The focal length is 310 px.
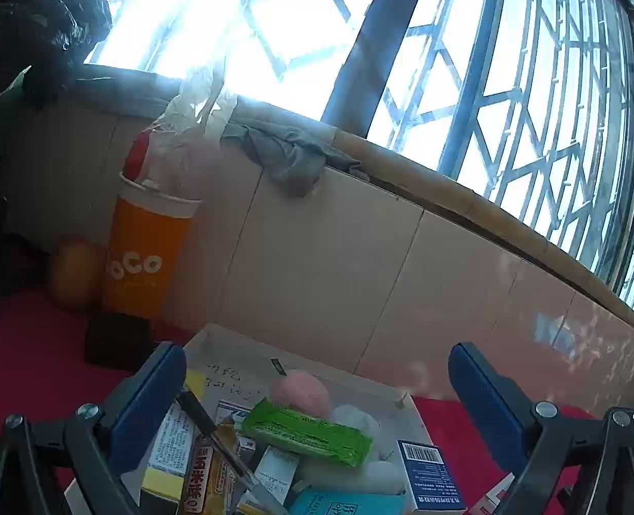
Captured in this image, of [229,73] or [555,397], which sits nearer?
[229,73]

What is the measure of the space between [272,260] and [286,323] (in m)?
0.080

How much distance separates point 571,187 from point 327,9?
79.0 cm

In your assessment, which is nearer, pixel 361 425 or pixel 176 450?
pixel 176 450

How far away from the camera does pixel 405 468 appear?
0.194 m

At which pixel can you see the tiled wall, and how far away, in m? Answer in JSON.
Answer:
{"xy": [346, 272], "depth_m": 0.374}

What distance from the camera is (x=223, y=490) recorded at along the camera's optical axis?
0.141 metres

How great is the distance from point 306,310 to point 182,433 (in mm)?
238

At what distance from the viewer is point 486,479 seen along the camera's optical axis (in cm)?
25.7

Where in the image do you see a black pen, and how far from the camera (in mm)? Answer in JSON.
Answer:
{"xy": [234, 456], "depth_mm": 156}

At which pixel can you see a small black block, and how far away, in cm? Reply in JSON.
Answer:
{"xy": [117, 346], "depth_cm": 23.2}

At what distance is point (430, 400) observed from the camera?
41.9 centimetres

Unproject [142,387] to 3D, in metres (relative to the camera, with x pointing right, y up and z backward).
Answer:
(-0.050, -0.038, -0.075)

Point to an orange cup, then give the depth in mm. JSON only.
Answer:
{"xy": [142, 257], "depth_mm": 252}

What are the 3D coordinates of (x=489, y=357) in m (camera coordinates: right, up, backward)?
(0.280, -0.165, -0.439)

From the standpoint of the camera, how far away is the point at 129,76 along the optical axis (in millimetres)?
290

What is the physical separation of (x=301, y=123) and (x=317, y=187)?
86 millimetres

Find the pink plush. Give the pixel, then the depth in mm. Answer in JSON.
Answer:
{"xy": [300, 392], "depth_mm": 242}

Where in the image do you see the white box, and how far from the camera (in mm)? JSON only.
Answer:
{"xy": [229, 349], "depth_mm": 331}

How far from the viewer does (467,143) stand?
0.529 meters

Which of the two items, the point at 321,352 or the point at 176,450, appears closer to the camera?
the point at 176,450

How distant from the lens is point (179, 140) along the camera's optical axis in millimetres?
222

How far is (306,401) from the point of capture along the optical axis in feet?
0.782
